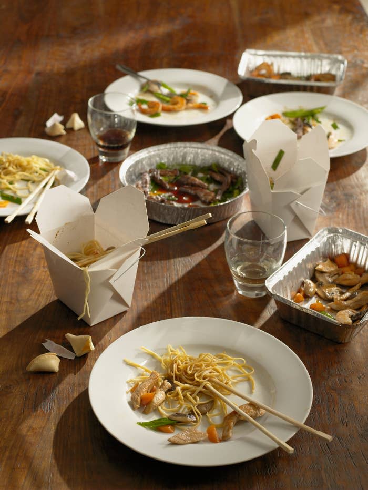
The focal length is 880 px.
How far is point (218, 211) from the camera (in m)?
1.407
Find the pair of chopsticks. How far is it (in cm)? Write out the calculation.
Position in the image: (268, 410)
Opposite edges: (206, 385), (329, 440)
Size in the image = √((329 - 206)² + (440 - 385)²) = 135 px
Actual size ≈ 15.3 cm
Distance = focal length · actual size / size in the image = 880 · 15.3 / 135 = 99.7 cm
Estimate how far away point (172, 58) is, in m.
2.079
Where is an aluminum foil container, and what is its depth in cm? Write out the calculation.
Position in the image: (185, 157)
Opposite edges: (120, 169), (247, 186)
Size in the image = √((247 - 120)² + (186 - 169)²) = 128 px
Actual size ≈ 22.3 cm
Distance = focal length · actual size / size in the image = 880 · 22.3 / 128 = 153.3 cm
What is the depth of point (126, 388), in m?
1.065
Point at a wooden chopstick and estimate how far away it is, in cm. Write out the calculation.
Position in the image: (276, 412)
Opposite edges: (213, 380), (331, 439)
Size in the image = √((331 - 213)² + (439 - 380)²) = 132 px
Actual size ≈ 15.0 cm
Distance = focal length · actual size / size in the image = 880 · 15.0 / 132 = 100.0 cm
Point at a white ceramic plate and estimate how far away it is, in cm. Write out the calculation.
Position in the image: (199, 338)
Opposite edges: (89, 387), (311, 389)
Size in the image = √((311 - 89)² + (389 - 387)²) = 222 px
Actual size ≈ 26.8 cm
Distance = focal length · actual size / size in the image = 880 · 26.8 / 222 = 106.2 cm
